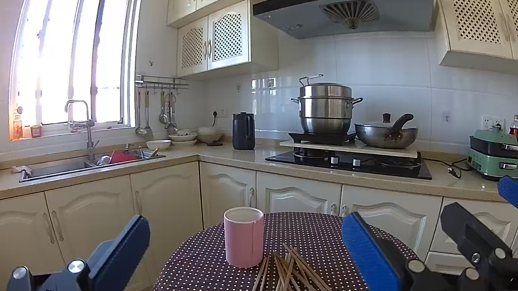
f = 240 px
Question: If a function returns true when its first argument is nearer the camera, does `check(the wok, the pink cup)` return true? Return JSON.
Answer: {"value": "no"}

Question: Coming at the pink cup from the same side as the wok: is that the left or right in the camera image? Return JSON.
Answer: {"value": "right"}

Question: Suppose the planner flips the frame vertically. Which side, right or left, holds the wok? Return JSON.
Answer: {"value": "right"}

